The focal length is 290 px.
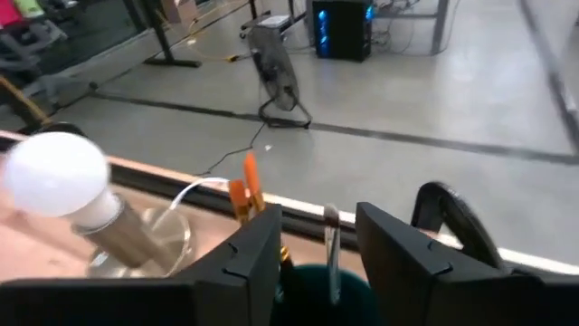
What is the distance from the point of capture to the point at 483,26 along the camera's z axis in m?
2.766

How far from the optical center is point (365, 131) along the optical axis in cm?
179.5

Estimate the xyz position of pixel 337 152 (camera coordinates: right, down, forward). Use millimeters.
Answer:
(242, -58, 1680)

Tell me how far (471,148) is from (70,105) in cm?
311.1

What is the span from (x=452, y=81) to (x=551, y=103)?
1.922 ft

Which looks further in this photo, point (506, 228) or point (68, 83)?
point (68, 83)

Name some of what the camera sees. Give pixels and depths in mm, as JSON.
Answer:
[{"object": "orange-tipped brush", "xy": [252, 173], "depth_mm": 130}, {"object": "pale-tipped brush", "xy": [331, 244], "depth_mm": 140}]

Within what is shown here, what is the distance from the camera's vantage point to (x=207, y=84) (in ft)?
8.263

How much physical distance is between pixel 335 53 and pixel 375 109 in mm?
890

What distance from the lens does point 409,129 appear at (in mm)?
1766

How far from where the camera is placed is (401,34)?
2.766 metres

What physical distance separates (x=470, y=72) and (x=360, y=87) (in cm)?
82.7

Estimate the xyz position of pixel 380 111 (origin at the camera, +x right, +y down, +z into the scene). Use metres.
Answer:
(0.560, -0.335, 1.932)

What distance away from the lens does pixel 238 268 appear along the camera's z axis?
6.1 cm

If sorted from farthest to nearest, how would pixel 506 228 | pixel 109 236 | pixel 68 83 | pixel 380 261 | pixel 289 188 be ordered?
pixel 68 83
pixel 289 188
pixel 506 228
pixel 109 236
pixel 380 261

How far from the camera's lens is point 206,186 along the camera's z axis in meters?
0.335

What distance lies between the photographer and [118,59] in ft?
10.525

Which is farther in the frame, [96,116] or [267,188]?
[96,116]
